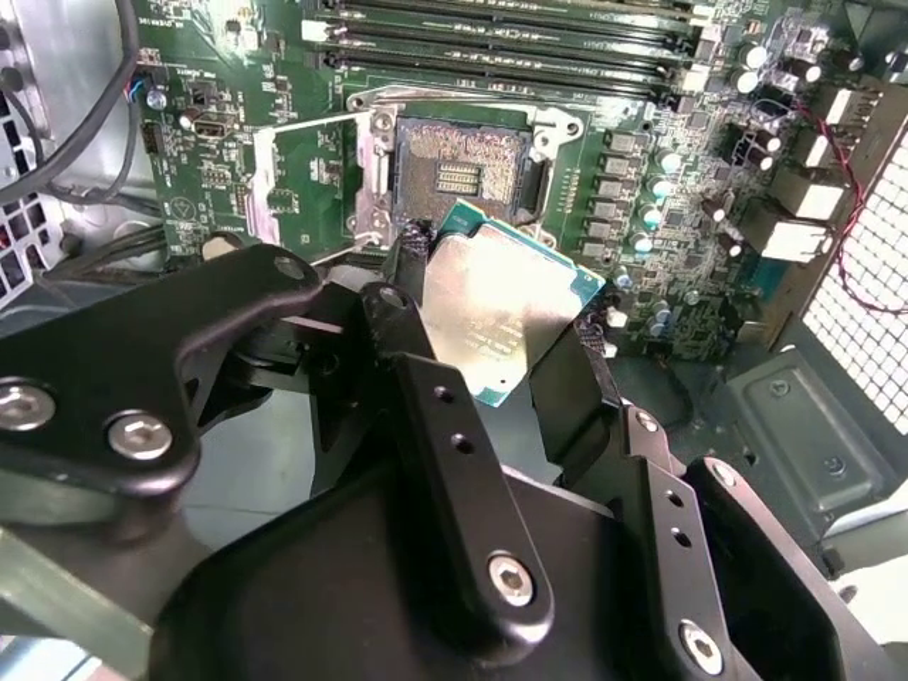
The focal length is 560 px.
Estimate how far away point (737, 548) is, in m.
0.101
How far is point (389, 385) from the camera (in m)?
0.091
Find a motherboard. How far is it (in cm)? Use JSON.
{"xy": [632, 134], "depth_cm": 24.3}
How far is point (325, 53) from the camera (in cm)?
21.7
